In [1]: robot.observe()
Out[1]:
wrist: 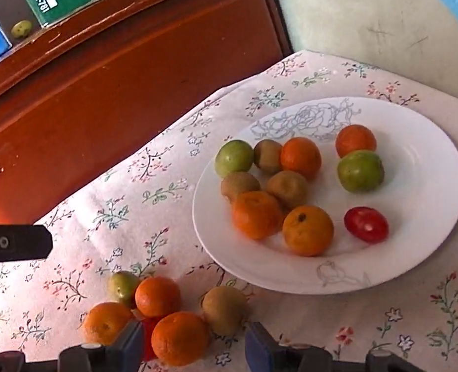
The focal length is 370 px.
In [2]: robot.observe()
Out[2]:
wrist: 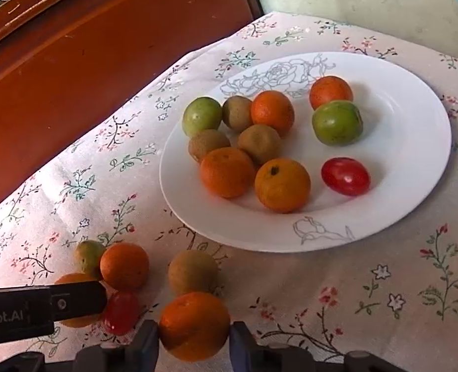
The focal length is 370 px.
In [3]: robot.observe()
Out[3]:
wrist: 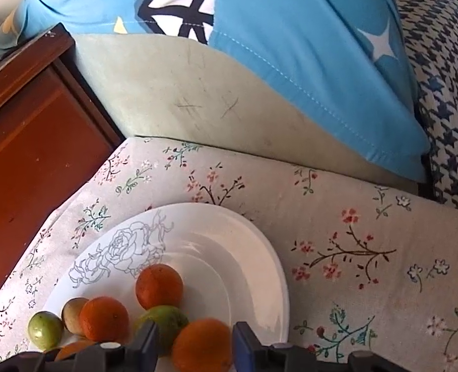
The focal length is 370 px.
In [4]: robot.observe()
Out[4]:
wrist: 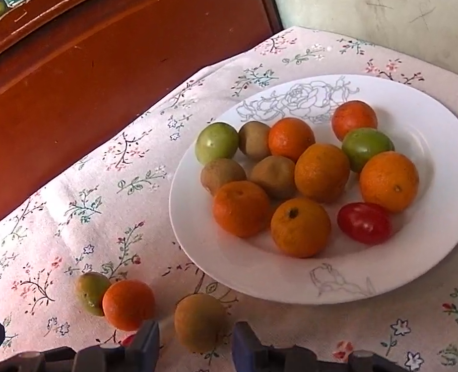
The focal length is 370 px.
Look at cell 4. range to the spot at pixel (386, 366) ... 0.077 m.
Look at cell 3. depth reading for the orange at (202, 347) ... 0.169 m.
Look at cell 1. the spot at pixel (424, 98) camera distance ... 0.296 m.
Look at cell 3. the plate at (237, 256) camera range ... 0.222 m.
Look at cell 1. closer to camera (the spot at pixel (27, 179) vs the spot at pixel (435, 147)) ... The spot at pixel (435, 147).
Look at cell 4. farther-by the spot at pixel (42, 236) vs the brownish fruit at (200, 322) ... 0.127 m.
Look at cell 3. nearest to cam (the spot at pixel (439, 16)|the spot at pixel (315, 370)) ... The spot at pixel (315, 370).
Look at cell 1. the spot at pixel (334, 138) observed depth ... 0.304 m.
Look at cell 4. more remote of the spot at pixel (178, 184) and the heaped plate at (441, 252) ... The spot at pixel (178, 184).
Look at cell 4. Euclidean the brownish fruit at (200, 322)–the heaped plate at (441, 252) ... 0.122 m.
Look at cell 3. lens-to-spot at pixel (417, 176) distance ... 0.236 m.
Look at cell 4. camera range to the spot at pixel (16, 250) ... 0.289 m.
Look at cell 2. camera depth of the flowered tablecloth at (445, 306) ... 0.147 m.
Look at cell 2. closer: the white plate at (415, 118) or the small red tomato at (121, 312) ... The small red tomato.
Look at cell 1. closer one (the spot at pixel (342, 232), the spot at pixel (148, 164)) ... The spot at pixel (342, 232).
